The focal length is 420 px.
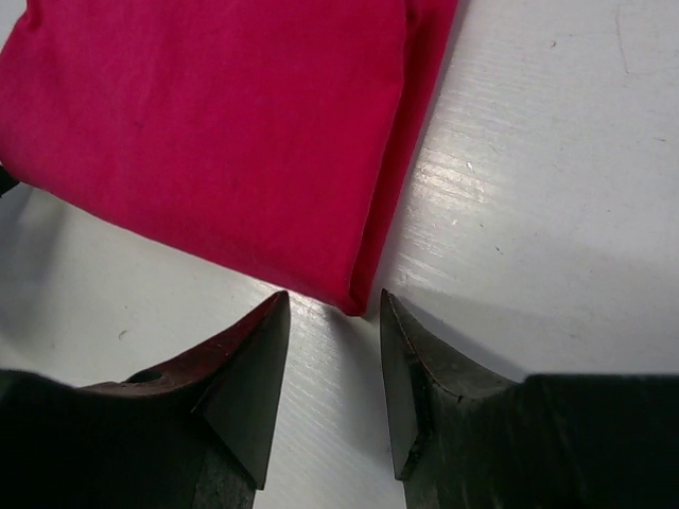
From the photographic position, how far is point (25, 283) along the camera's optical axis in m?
0.254

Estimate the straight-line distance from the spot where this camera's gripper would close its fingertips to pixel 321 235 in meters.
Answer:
0.026

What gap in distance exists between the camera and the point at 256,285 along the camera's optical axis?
0.180 meters

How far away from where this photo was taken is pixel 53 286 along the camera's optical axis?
9.52 inches

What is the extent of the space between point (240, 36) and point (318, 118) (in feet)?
0.170

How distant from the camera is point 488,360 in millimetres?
138

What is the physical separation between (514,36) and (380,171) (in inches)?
2.52

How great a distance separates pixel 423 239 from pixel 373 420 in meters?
0.069

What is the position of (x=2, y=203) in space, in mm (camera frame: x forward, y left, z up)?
(271, 227, 32)

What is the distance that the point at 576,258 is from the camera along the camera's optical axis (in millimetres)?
129

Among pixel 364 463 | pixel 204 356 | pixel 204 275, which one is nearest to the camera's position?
pixel 204 356

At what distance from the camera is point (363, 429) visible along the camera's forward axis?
0.155 meters

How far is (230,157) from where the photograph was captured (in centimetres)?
16.0

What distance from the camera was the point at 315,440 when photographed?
0.163 m

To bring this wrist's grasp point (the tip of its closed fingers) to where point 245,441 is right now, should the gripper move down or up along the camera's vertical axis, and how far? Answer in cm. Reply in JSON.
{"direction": "down", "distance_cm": 2.3}

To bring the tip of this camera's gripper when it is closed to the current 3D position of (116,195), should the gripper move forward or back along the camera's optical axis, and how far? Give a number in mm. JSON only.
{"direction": "forward", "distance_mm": 39}

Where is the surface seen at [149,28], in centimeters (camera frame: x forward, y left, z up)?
(18.8, 9.1, 10.2)

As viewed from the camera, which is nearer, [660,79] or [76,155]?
[660,79]

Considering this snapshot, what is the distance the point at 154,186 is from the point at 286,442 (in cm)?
12.0

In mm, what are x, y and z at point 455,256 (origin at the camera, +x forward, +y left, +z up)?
(145, -37, -1)

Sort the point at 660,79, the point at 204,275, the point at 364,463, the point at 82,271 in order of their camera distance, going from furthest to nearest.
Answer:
1. the point at 82,271
2. the point at 204,275
3. the point at 364,463
4. the point at 660,79

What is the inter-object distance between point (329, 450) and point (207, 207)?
0.346ft

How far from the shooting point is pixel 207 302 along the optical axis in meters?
0.191

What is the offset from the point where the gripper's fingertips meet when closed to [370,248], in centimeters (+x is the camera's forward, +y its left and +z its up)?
(0.2, -1.3, 2.0)

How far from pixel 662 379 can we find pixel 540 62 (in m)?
0.132

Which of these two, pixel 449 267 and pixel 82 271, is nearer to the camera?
pixel 449 267

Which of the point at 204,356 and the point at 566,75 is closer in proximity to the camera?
the point at 204,356
